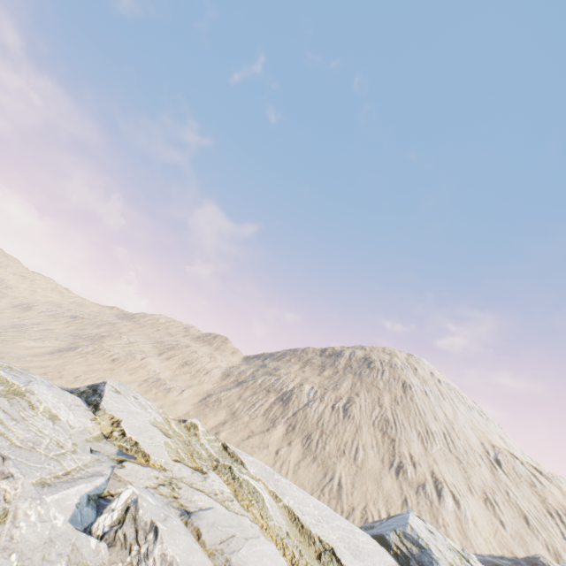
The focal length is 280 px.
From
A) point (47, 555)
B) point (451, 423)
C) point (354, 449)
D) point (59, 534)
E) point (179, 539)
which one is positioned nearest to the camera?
point (47, 555)

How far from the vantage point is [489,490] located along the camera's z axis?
157 feet

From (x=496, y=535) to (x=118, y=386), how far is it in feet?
178

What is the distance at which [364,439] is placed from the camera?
5338 cm

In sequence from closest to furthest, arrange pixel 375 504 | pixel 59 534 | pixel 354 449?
pixel 59 534
pixel 375 504
pixel 354 449

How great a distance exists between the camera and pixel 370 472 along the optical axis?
45844 mm

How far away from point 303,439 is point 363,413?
1578 cm

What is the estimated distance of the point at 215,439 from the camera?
17812mm

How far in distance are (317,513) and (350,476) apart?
33921mm

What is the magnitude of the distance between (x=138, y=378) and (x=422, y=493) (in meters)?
60.1

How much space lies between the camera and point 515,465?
5600 centimetres

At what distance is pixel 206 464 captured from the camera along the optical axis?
15.6 metres

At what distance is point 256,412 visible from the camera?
59.2 m

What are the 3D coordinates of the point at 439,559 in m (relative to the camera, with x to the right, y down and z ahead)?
(9.34, 16.45, 16.84)

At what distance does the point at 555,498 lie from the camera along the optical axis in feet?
163

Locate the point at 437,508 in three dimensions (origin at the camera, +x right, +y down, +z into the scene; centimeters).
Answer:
(2224, 3256, 4078)

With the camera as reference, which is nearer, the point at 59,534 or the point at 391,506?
the point at 59,534

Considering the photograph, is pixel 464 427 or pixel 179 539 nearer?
pixel 179 539

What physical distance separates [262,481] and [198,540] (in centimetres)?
749

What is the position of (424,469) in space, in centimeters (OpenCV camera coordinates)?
(2417, 3170, 4819)

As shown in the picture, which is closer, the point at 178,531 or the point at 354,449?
the point at 178,531

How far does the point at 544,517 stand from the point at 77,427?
67530 mm

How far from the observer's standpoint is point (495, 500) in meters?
45.7
